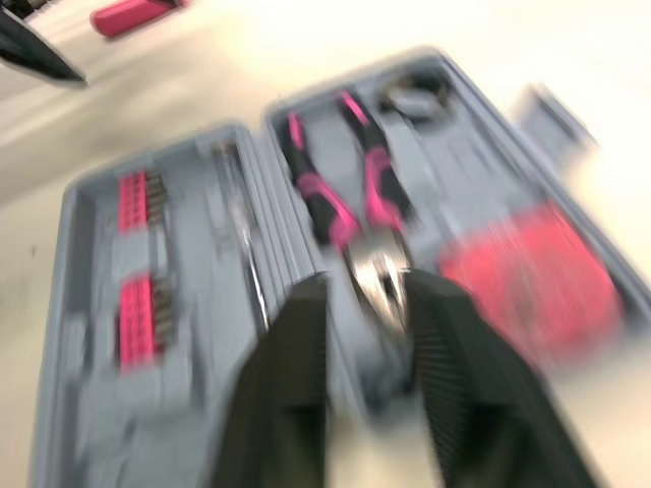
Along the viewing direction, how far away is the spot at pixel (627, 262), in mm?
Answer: 167
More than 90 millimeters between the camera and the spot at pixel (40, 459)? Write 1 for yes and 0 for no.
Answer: 1
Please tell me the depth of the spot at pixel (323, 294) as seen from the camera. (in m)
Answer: 0.084
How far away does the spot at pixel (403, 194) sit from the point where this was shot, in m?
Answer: 0.208
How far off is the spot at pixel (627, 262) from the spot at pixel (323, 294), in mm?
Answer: 152
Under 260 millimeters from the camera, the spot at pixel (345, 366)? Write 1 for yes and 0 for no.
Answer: 1
